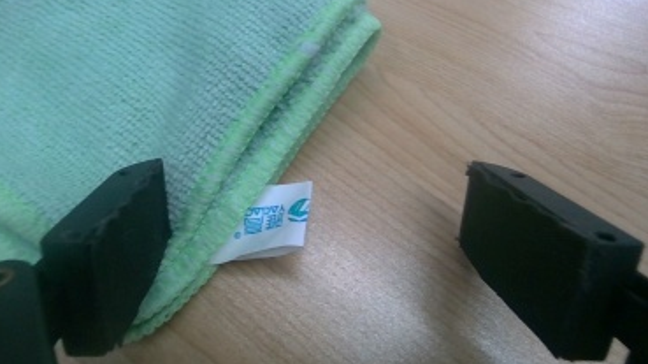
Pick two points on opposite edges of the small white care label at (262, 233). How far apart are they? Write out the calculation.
Actual size ≈ 1.5 cm
Edge pixels: (258, 201), (265, 256)
Size in the image = sqrt((265 - 258)^2 + (256 - 201)^2) = 55 px
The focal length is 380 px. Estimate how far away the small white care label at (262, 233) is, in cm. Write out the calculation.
Depth = focal length * actual size / size in the image = 380 * 1.5 / 55 = 10.4 cm
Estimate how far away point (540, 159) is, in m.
0.116
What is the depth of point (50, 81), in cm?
10.4
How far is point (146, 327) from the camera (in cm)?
9.0
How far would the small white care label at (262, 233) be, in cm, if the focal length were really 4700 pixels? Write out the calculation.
Depth = focal length * actual size / size in the image = 4700 * 1.5 / 55 = 128.2 cm
